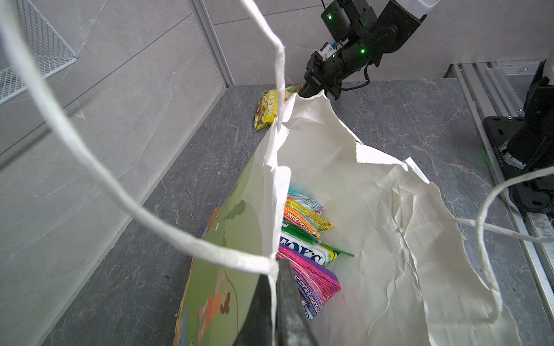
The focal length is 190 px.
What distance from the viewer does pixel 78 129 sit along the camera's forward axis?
383 millimetres

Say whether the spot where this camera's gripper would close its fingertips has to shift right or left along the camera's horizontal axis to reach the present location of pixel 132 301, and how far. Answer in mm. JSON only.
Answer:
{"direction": "left", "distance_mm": 255}

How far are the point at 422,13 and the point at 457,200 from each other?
28.3 cm

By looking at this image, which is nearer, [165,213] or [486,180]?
[486,180]

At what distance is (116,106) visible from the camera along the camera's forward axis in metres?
0.438

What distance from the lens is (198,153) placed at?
54.7 centimetres

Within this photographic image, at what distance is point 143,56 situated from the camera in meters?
0.483

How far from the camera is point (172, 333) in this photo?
0.989ft

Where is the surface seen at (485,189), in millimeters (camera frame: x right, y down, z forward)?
(354, 41, 329)

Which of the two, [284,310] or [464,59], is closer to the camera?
[284,310]

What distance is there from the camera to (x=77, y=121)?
1.246ft

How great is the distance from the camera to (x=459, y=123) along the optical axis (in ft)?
1.377

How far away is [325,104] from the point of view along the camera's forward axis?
15.9 cm

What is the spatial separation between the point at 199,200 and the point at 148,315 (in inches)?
8.05

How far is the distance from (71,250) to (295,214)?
0.468 metres

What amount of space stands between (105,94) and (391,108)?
2.181 ft

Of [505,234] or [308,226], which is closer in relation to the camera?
[308,226]

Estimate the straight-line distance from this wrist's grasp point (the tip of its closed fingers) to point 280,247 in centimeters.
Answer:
11.9

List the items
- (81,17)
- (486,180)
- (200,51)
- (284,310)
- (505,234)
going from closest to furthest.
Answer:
(284,310)
(505,234)
(486,180)
(81,17)
(200,51)

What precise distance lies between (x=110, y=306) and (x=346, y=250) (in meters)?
0.420

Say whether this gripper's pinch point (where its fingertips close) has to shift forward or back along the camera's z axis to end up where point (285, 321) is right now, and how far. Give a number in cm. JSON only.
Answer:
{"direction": "back", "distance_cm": 3.3}

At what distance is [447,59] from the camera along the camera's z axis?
0.538 m

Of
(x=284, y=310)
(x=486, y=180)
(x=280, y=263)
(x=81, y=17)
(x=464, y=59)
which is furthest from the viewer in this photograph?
(x=464, y=59)

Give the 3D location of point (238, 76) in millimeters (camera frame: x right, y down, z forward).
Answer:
(-154, -323, 770)

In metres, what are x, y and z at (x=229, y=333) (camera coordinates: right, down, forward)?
(-0.027, 0.089, 0.109)

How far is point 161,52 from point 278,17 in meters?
0.349

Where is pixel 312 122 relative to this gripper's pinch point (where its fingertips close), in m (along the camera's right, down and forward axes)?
(0.033, -0.086, 0.083)
